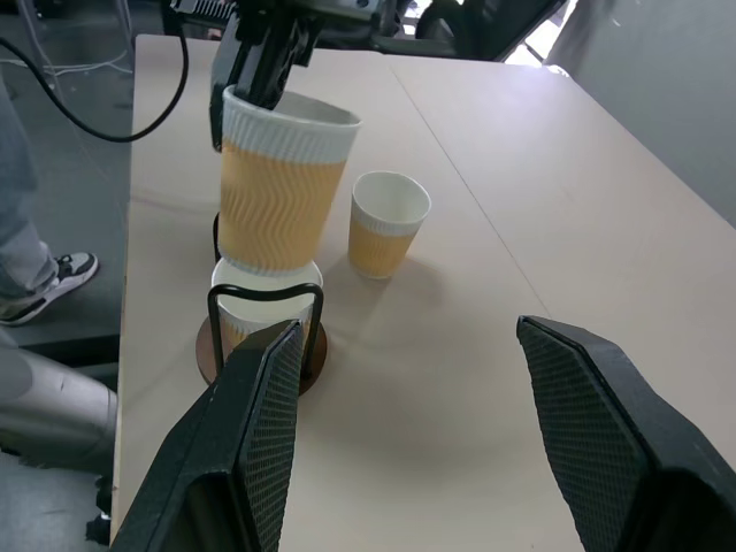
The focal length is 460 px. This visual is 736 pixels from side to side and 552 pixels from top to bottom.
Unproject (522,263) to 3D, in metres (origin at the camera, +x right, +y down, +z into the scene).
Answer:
(0.179, -0.012, 0.504)

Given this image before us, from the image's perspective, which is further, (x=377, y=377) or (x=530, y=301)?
(x=530, y=301)

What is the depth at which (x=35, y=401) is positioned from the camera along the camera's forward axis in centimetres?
41.7

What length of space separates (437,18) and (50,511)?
1514 mm

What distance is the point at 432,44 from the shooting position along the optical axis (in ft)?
3.587

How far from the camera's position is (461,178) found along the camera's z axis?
590 millimetres

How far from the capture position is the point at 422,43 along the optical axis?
1.084m

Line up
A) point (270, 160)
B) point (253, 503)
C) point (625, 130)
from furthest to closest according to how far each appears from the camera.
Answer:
point (625, 130) > point (270, 160) > point (253, 503)

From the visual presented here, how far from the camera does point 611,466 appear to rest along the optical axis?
2.61 inches

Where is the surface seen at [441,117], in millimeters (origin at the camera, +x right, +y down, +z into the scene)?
(120, -239, 685)

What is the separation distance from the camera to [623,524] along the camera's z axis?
0.064 m

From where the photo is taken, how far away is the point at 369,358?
15.28 inches

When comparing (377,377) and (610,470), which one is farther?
(377,377)

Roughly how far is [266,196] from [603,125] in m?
0.811

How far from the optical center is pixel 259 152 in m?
0.199

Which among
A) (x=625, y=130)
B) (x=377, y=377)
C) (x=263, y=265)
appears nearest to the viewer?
(x=263, y=265)

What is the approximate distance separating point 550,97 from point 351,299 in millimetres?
663

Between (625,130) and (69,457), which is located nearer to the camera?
(69,457)

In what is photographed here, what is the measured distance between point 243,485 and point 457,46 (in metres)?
1.295

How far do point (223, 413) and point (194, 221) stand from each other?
1.376 feet

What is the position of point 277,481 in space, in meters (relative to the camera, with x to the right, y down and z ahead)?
(-0.014, 0.034, 0.075)

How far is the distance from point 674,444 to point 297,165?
0.175 meters

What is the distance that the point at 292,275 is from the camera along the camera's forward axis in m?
0.262
